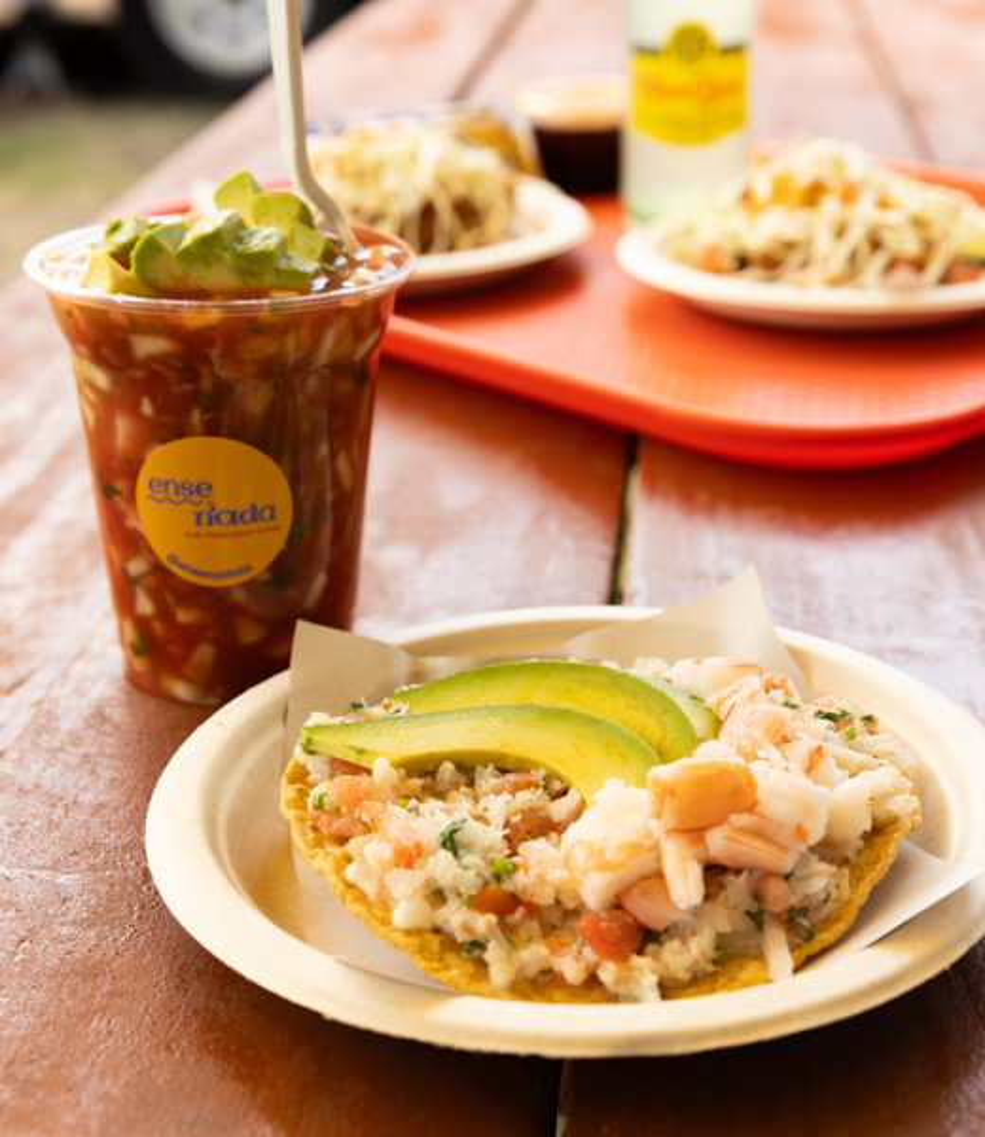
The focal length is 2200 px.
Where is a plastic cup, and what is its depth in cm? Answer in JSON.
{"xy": [226, 459], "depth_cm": 57.7}
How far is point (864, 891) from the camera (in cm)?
47.6
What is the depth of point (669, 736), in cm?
50.7
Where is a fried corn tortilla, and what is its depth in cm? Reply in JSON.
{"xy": [554, 990], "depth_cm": 46.0}
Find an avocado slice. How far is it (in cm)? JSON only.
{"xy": [495, 741], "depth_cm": 50.9}
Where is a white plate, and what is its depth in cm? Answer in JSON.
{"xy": [510, 256], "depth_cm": 92.4}
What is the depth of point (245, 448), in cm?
57.7
